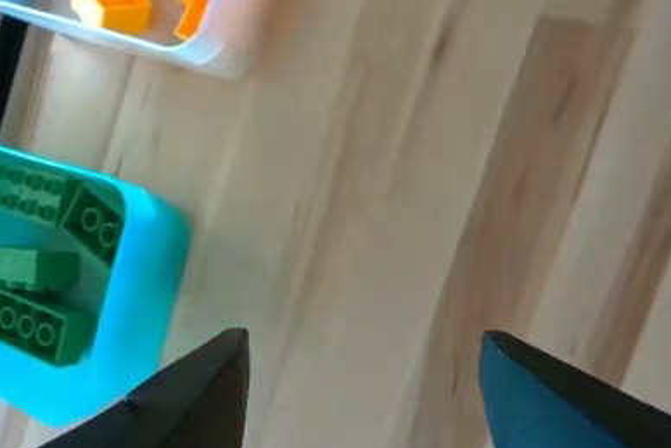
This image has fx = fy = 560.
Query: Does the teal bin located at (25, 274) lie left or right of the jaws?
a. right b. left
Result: b.
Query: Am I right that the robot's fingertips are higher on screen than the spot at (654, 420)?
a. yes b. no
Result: a.
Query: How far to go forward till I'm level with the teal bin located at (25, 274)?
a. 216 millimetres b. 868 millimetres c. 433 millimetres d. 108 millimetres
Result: a.
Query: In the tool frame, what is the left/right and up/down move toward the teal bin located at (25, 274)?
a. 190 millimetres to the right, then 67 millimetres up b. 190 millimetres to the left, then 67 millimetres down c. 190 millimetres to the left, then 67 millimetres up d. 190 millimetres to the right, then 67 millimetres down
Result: b.
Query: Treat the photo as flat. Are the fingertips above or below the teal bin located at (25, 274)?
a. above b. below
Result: b.
